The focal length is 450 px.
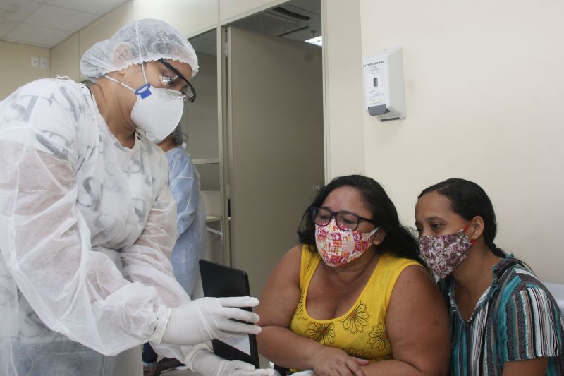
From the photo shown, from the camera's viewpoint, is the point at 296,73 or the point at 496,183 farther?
the point at 296,73

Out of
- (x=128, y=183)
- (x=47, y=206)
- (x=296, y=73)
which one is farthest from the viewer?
(x=296, y=73)

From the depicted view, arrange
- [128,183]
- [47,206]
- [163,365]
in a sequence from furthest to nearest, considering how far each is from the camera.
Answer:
[163,365], [128,183], [47,206]

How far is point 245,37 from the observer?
10.2ft

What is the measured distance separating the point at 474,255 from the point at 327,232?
0.42 m

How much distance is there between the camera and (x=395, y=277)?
1328 millimetres

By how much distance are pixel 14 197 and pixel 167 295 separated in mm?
509

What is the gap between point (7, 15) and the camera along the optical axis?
13.2ft

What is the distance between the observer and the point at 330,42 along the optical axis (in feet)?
7.91

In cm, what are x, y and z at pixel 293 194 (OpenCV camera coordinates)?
(9, 5, 333)

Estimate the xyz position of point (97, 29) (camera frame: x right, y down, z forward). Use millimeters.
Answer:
(-1745, -1502, 4250)

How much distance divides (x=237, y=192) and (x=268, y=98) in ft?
2.39

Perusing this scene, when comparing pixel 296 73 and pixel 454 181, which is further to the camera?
pixel 296 73

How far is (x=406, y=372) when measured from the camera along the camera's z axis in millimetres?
1204

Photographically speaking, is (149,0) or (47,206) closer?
(47,206)

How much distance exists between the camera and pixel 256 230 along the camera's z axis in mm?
3156

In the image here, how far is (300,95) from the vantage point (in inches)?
133

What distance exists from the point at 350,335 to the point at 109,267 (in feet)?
2.31

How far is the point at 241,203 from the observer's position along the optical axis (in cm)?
307

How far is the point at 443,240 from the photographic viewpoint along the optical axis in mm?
1272

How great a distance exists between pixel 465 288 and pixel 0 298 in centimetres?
121

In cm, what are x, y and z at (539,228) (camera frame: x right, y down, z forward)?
(81, 13, 141)

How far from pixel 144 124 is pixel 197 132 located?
252 centimetres
